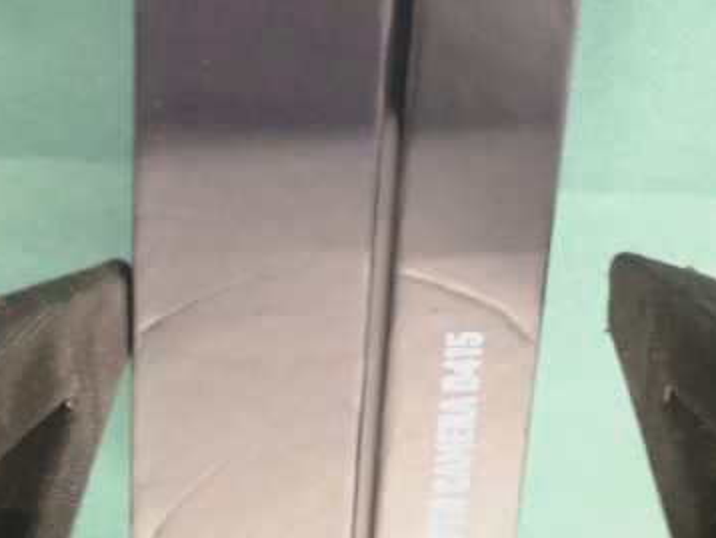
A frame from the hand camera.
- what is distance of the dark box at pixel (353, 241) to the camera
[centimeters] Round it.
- I'd say 16 cm.
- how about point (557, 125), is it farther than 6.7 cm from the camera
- Yes.
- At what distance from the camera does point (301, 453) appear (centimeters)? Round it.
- I'd estimate 17 cm.
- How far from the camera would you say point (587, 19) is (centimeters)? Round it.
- Point (587, 19) sits about 25 cm away.
